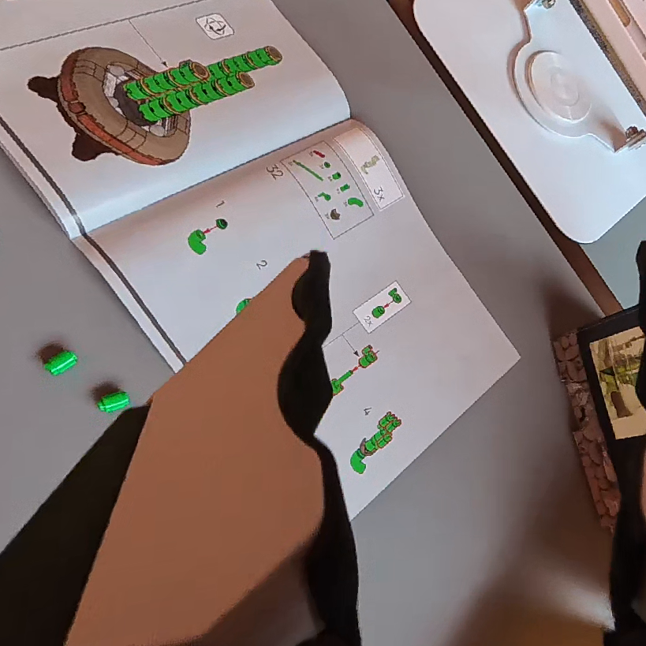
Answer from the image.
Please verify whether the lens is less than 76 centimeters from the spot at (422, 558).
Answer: yes
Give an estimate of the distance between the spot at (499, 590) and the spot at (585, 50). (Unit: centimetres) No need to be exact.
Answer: 43 centimeters
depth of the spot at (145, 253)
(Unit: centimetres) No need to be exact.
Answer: 35 centimeters
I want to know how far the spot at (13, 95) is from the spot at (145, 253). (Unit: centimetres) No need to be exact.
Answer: 9 centimeters
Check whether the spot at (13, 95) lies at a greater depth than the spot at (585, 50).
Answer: no
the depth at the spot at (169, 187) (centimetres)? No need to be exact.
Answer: 36 centimeters
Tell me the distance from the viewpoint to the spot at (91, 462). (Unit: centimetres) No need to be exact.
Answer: 9 centimeters
